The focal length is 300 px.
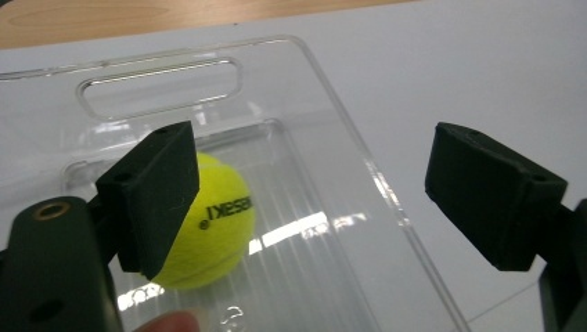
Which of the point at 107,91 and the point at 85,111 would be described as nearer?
the point at 85,111

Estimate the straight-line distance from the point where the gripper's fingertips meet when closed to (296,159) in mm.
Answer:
114

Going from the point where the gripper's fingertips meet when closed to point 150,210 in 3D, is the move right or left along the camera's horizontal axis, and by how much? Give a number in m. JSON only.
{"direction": "left", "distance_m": 0.039}

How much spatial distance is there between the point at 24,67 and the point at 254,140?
0.605 ft

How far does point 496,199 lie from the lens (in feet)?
0.245

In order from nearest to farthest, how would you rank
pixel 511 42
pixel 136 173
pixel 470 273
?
pixel 136 173
pixel 470 273
pixel 511 42

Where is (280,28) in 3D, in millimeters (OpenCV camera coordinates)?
(-13, -136, 295)

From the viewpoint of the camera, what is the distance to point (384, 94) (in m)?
0.271

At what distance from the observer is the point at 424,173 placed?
23.4cm

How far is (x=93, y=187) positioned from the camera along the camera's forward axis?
0.190m

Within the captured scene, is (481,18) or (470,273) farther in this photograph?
(481,18)

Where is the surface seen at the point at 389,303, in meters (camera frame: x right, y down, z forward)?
(0.058, 0.083, 0.181)

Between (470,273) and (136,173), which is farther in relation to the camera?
(470,273)

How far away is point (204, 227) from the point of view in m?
0.128

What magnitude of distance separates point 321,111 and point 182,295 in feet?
0.544

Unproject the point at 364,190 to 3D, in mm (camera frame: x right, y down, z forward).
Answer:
(52, 17, 218)

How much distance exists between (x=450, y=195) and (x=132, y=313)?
16.5 cm

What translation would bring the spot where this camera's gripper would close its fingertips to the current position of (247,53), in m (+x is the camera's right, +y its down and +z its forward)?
(-0.031, -0.060, 0.064)

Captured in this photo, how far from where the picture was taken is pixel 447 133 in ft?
0.302

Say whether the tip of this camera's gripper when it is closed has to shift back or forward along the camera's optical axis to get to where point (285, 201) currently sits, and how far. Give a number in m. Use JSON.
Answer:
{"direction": "forward", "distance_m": 0.096}

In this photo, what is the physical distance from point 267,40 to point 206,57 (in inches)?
1.39

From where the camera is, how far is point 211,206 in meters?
0.130

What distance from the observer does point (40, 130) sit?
0.170m

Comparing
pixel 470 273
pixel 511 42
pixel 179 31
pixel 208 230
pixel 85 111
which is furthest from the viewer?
pixel 511 42

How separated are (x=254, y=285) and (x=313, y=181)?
80 mm

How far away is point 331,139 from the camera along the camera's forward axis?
0.235 metres
